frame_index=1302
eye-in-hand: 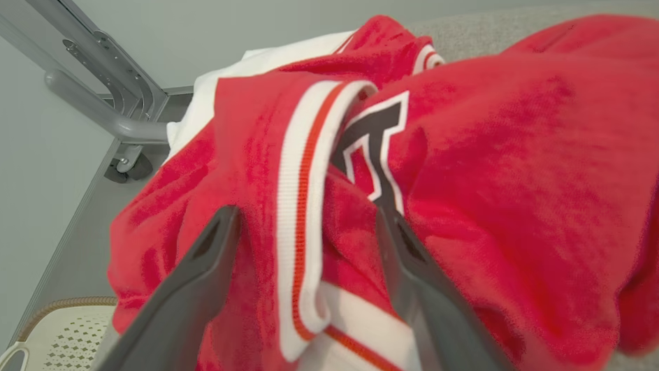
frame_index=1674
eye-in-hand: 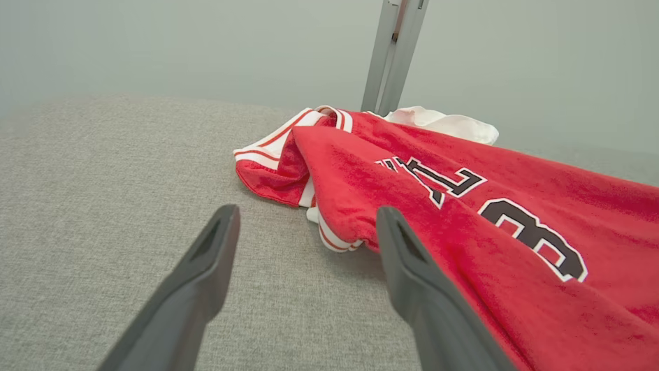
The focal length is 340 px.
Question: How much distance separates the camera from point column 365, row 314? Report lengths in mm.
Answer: 198 millimetres.

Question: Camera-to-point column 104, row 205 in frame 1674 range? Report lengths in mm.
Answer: 233 millimetres.

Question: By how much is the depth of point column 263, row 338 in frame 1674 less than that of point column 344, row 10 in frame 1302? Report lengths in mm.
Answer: 327 millimetres.

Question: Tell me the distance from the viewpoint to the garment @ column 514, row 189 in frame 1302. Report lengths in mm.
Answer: 78 millimetres.

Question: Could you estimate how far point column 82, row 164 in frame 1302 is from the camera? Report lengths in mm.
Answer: 621 millimetres.

